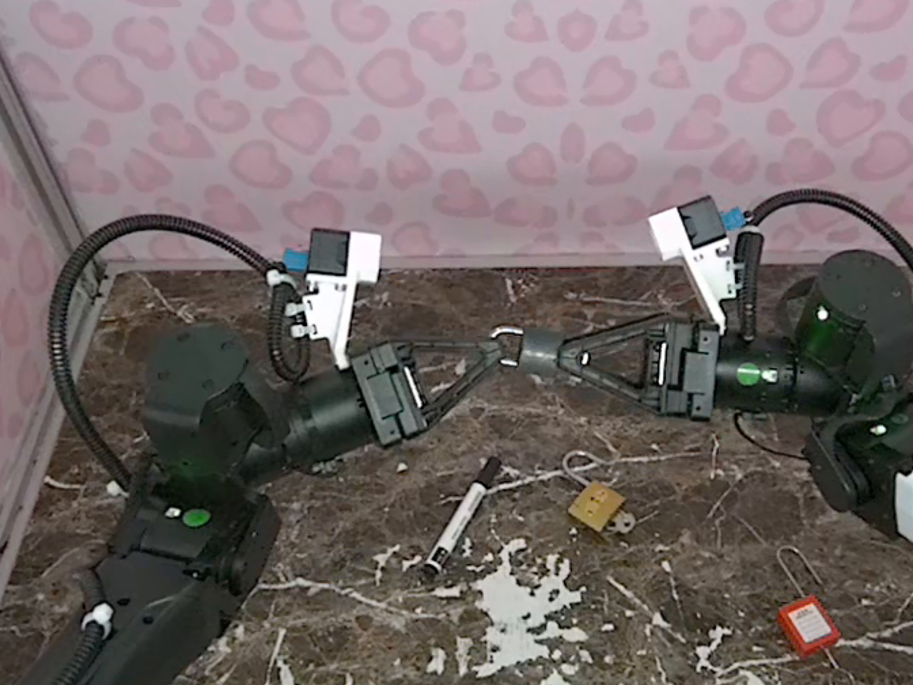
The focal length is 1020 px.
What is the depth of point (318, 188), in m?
1.179
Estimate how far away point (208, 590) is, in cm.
56.6
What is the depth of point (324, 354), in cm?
65.2
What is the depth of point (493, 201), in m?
1.204
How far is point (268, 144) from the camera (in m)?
1.137
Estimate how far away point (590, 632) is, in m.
0.932
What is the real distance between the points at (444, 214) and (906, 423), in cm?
68.4
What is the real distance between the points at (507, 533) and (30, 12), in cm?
70.0
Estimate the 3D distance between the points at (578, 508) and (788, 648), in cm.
23.3
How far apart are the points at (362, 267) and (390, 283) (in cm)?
55.7
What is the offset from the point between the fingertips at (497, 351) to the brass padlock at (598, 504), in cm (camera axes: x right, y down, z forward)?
9.2, 15.2, 31.2
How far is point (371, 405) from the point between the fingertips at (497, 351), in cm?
10.7
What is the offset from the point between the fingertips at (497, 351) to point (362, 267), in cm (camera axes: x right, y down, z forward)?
-8.7, -5.5, -3.2
